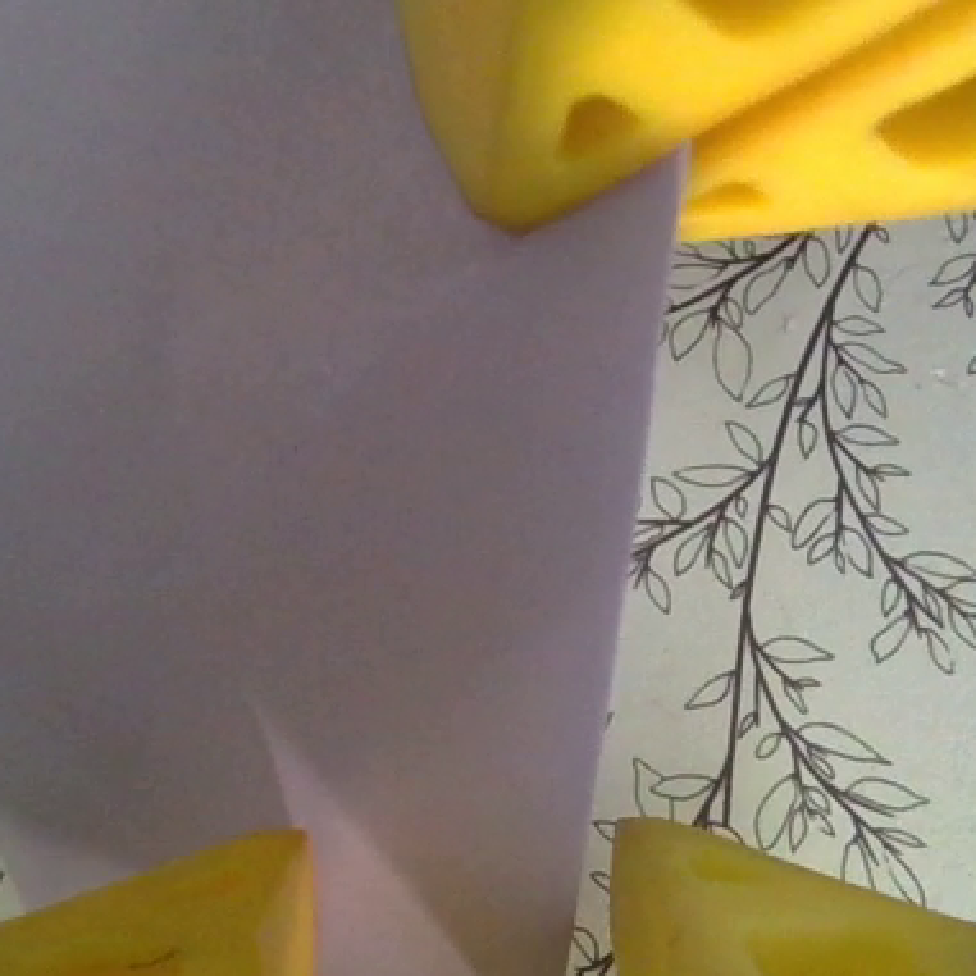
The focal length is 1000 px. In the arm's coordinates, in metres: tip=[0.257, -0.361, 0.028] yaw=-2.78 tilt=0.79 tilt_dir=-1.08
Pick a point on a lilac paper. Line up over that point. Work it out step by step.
Lilac paper: at (234, 457)
Where the gripper would land: (467, 873)
Offset right in the image ≈ -0.023 m
Offset up in the image ≈ 0.043 m
Image right, in the arm's axes = (cos(yaw), sin(yaw)) = (cos(-2.78), sin(-2.78)) = (-0.935, -0.354)
Image up, in the arm's axes = (-sin(yaw), cos(yaw)) = (0.354, -0.935)
Move = offset right · image right + offset up · image up = -0.023 · (-0.935, -0.354) + 0.043 · (0.354, -0.935) = (0.037, -0.032) m
Goal = tip + move = (0.257, -0.361) + (0.037, -0.032) = (0.294, -0.393) m
Distance to move = √(0.037² + (-0.032)²) = 0.049 m
Lined up before moving (within 0.02 m)? 0.049 ≥ 0.02, so no
